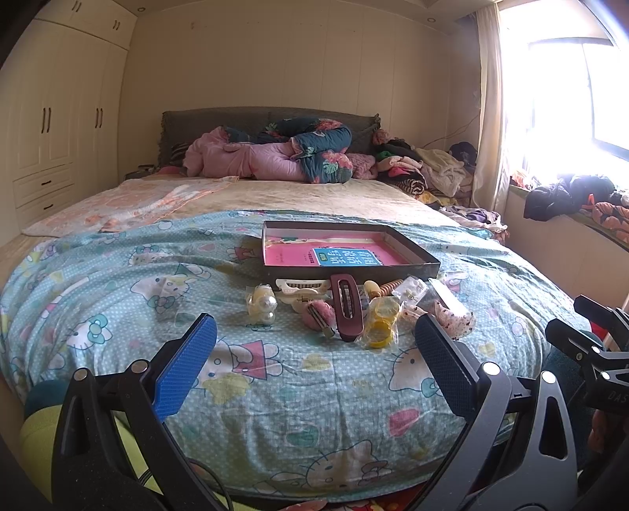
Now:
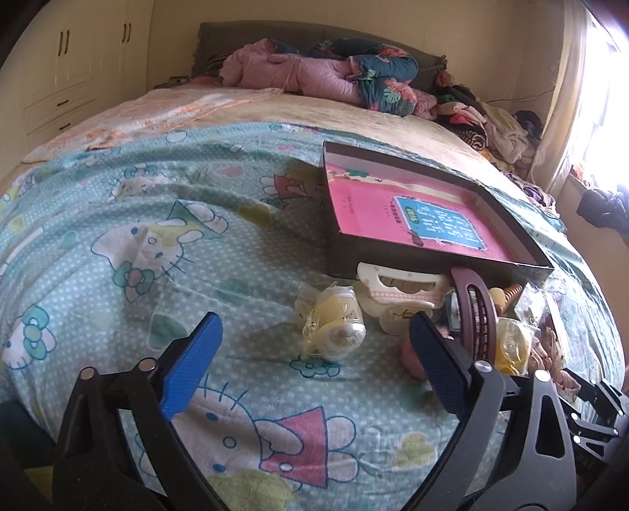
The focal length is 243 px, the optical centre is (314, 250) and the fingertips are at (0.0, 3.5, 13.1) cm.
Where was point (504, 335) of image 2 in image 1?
[377, 305]
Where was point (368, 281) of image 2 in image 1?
[281, 285]
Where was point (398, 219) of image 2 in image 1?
[312, 261]
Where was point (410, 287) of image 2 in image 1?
[306, 287]
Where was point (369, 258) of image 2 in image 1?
[283, 276]
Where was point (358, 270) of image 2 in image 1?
[276, 282]
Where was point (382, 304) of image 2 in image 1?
[289, 296]
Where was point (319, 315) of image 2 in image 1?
[253, 297]
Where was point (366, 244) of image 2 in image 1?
[280, 269]
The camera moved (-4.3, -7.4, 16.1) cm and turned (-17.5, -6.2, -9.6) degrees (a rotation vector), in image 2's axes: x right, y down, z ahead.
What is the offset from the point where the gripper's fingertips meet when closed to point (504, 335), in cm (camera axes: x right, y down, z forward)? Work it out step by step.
In image 1: (377, 305)
Lens distortion: too large to triangulate
Depth by eye ≈ 14.4 cm
Right of the camera ≈ 15.6 cm
Down from the camera ≈ 7.0 cm
From the fingertips = (right, down, depth) − fingertips = (15.6, 7.0, 14.4) − (0.0, 3.5, 13.1) = (15.6, 3.5, 1.3) cm
Between the fingers? no
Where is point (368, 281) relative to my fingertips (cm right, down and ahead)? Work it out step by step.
In image 1: (281, 285)
Lens distortion: small
With the camera's turn undone = (281, 285) rotated by (17.5, 6.2, 9.6) degrees = (308, 207)
Shift in y = 207 − 281 = -74 px
Pixels from centre = 207 − 250 = -43 px
Depth = (focal length × move down − pixels from centre × move ahead) ÷ shift = (243 × (-7.4) − (-43) × 16.1) ÷ (-74) = (-1798.2 − (-692.3)) ÷ (-74) = -1105.9 ÷ (-74) = 14.9 cm
Right of the camera = (x − centre x) × depth ÷ focal length = (368 − 314) × 14.9 ÷ 243 = 3.3 cm
Down from the camera = (y − centre y) × depth ÷ focal length = (281 − 250) × 14.9 ÷ 243 = 1.9 cm
From the fingertips = (right, down, depth) − fingertips = (3.3, 1.9, 14.9) − (0.0, 3.5, 13.1) = (3.3, -1.6, 1.8) cm
Between the fingers? no
